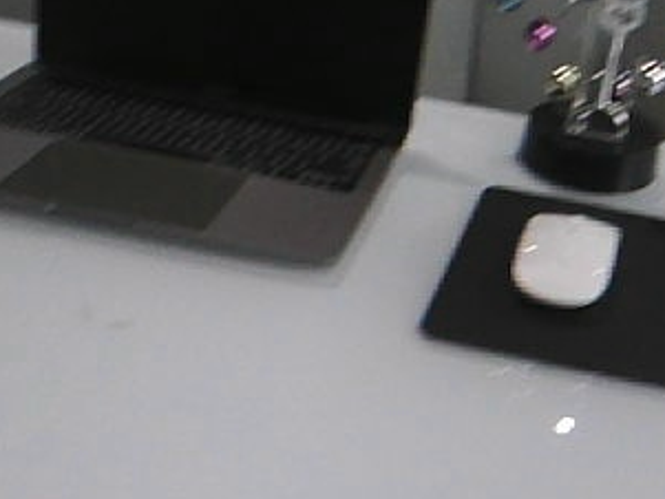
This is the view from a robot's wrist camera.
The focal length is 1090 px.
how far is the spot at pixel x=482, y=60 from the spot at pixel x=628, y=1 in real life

28.3 centimeters

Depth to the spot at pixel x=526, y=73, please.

100.9 centimeters

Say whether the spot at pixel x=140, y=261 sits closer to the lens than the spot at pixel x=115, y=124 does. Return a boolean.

True

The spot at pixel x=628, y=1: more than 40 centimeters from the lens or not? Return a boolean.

True

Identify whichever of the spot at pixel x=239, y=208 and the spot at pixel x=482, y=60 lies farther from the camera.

The spot at pixel x=482, y=60

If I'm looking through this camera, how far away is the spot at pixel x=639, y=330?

62.3 centimeters

